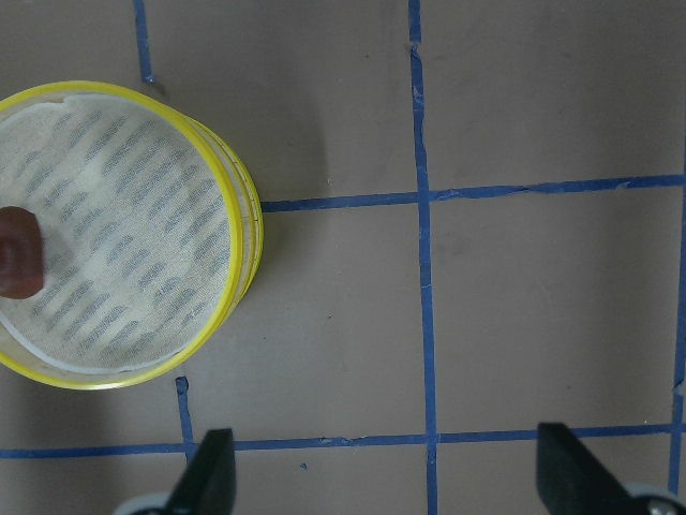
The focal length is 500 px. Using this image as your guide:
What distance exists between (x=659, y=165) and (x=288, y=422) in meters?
0.419

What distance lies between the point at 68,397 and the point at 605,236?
0.543 metres

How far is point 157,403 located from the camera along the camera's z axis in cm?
49.9

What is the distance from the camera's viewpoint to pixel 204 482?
11.6 cm

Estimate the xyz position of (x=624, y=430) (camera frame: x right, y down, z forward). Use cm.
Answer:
(27.1, 16.8, 48.2)

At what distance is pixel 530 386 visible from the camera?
0.480m

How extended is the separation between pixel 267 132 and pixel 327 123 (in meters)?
0.055

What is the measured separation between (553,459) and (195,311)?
312 mm

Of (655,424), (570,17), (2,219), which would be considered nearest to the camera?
(2,219)

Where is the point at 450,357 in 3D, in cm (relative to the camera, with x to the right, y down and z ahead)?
(10.1, 9.6, 47.9)

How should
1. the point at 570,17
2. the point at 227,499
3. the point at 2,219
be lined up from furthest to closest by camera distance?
the point at 570,17 → the point at 2,219 → the point at 227,499

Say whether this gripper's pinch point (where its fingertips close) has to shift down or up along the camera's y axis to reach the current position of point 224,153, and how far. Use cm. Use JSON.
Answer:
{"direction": "up", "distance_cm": 13.8}

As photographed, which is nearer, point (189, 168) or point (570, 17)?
point (189, 168)

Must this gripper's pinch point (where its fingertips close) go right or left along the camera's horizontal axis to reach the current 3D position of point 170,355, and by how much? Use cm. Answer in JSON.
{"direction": "left", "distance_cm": 14.5}

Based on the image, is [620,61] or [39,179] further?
[620,61]

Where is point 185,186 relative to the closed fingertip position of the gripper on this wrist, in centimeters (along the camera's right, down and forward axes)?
(-13.3, -11.2, 21.9)

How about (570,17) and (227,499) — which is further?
(570,17)

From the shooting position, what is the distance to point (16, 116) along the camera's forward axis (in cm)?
34.8

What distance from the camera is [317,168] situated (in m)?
0.457

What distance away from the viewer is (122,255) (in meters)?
0.387

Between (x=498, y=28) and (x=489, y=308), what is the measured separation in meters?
0.249

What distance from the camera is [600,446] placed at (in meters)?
0.486

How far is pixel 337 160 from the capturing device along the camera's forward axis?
0.455 m

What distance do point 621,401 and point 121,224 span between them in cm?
47.6

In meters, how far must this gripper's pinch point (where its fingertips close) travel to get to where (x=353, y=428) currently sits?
0.353

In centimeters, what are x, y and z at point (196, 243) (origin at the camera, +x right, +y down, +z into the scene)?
(-11.5, -1.1, 38.5)

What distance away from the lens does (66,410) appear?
50.4cm
